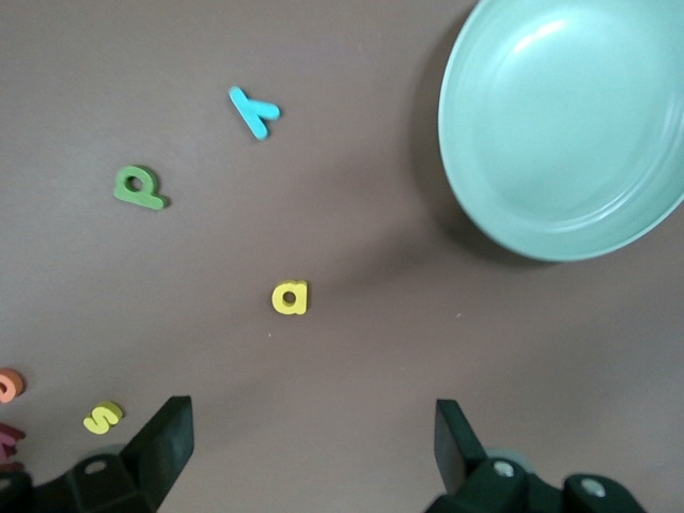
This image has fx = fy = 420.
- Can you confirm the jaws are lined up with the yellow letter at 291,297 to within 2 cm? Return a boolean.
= false
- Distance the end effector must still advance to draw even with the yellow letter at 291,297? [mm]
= 149
